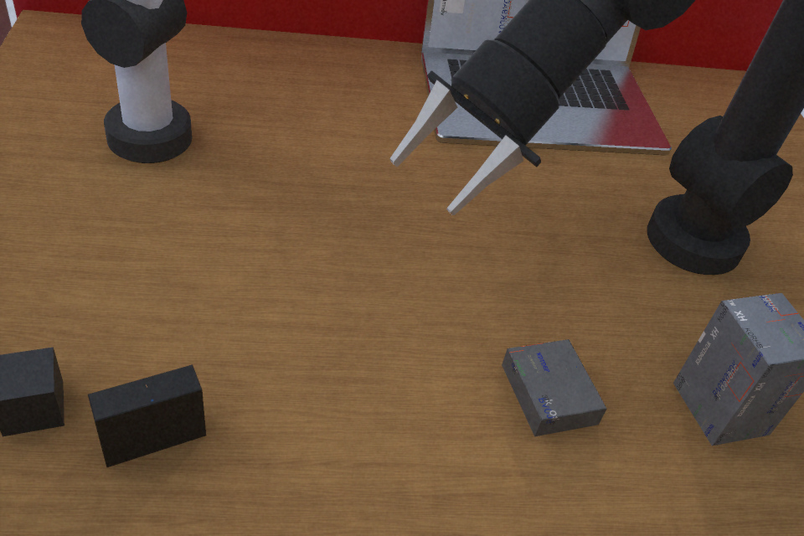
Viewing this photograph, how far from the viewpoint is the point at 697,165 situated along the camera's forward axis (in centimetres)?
89.7

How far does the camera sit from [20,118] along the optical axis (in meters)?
1.01

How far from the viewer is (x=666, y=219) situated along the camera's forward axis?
964 mm

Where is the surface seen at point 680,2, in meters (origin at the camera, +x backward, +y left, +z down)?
(-0.637, -0.224, -0.214)

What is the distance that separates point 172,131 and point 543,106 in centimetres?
52.7

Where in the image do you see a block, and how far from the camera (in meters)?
[30,392], 0.663 meters

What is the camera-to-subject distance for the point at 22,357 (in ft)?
2.26

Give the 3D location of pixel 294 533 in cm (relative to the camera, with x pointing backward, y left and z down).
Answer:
(-65.6, 8.9, 22.0)

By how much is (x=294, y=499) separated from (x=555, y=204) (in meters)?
0.53

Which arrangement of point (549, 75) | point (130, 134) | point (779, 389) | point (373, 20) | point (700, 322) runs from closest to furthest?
point (549, 75), point (779, 389), point (700, 322), point (130, 134), point (373, 20)

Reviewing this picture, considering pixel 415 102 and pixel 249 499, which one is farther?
pixel 415 102

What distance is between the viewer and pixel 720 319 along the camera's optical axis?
739mm

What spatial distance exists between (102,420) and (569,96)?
0.83 metres

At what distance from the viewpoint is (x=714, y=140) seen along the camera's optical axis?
34.90 inches

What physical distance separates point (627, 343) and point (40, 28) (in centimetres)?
94.3

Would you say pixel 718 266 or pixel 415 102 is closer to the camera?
pixel 718 266

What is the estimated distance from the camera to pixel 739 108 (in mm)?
844

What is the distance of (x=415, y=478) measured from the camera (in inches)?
27.81
